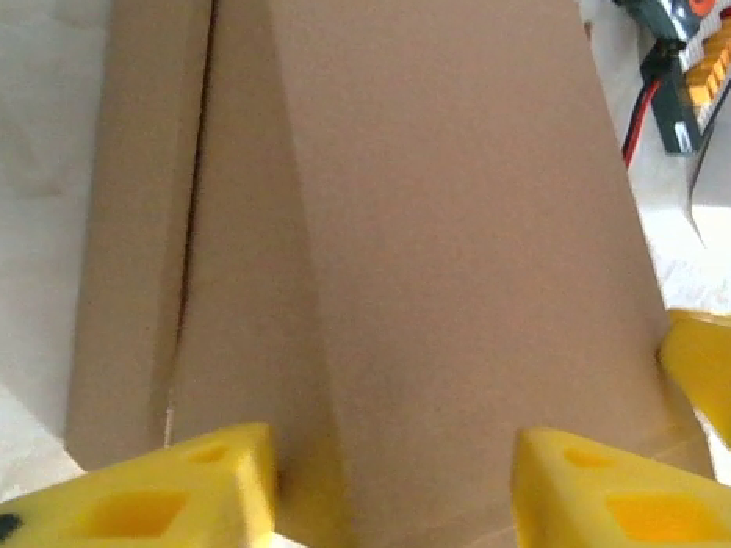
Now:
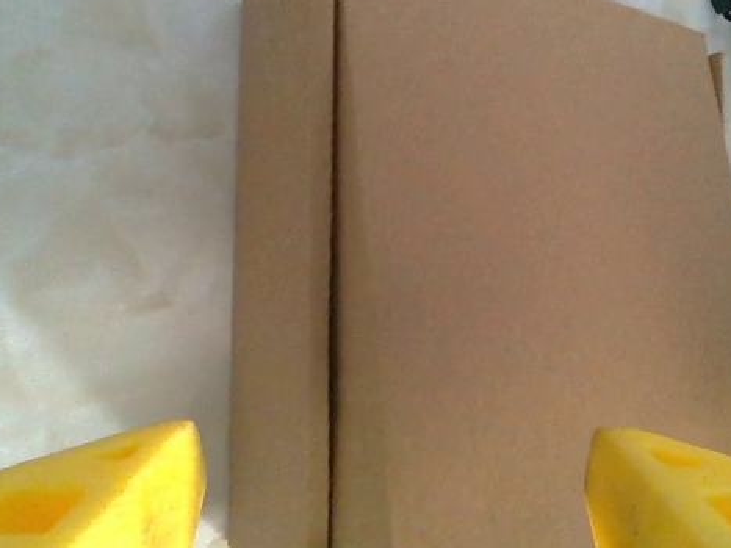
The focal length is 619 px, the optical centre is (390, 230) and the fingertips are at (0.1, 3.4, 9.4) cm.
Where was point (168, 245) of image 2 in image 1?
[63, 133]
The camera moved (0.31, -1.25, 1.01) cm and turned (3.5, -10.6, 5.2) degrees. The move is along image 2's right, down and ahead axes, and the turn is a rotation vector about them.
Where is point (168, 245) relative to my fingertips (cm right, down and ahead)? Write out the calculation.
In image 1: (63, 133)
Lens distortion: small
Corrected for the turn = (63, 133) rotated by (-3.5, 10.6, -5.2) degrees = (194, 200)
Disparity in y = 200 − 245 = -45 px
Pixels from centre = 200 − 230 = -30 px
Depth = (focal length × move down − pixels from centre × move ahead) / disparity = (619 × (-1.25) − (-30) × 1.01) / (-45) = (-773.75 − (-30.3)) / (-45) = -743.45 / (-45) = 16.5 cm
Right of the camera = (x − centre x) × depth / focal length = (168 − 390) × 16.5 / 619 = -5.9 cm
Down from the camera = (y − centre y) × depth / focal length = (245 − 230) × 16.5 / 619 = 0.4 cm
From the fingertips = (right, down, depth) − fingertips = (-5.9, 0.4, 16.5) − (0.1, 3.4, 9.4) = (-6.0, -3.0, 7.1) cm
Between the fingers? no
